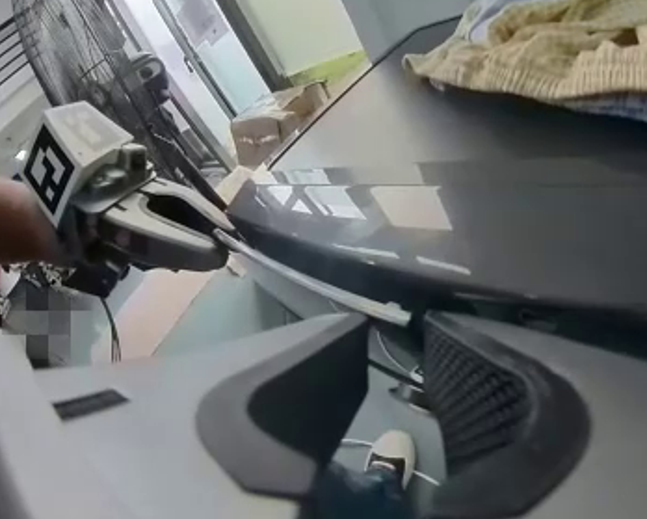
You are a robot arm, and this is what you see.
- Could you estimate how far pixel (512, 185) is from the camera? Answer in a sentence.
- Looking through the camera, pixel (512, 185) is about 9.7 centimetres away.
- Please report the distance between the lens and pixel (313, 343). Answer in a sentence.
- The z-distance from the camera to pixel (313, 343) is 9.4 centimetres.
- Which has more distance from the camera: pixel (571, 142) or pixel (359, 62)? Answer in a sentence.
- For pixel (359, 62) versus pixel (571, 142), the deeper object is pixel (359, 62).
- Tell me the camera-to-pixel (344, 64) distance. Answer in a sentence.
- The z-distance from the camera to pixel (344, 64) is 117.9 centimetres.
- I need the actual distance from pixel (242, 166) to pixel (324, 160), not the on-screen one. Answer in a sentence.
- The distance from pixel (242, 166) to pixel (324, 160) is 149.0 centimetres.
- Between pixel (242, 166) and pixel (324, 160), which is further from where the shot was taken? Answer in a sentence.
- Of the pair pixel (324, 160) and pixel (242, 166), the one farther out is pixel (242, 166).
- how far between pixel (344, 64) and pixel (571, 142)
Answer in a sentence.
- The direct distance between pixel (344, 64) and pixel (571, 142) works out to 142.6 centimetres.
